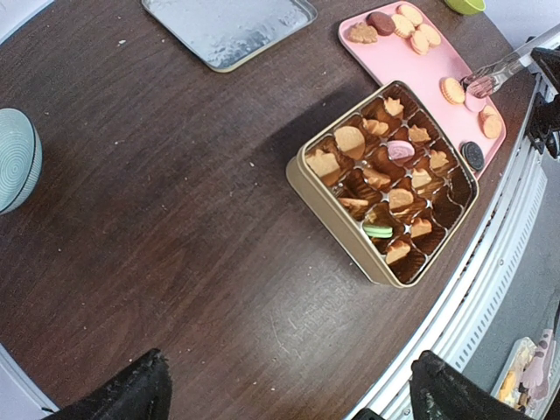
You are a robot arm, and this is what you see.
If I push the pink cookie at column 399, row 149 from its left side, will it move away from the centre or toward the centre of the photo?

away from the centre

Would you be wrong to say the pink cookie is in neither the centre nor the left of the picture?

no

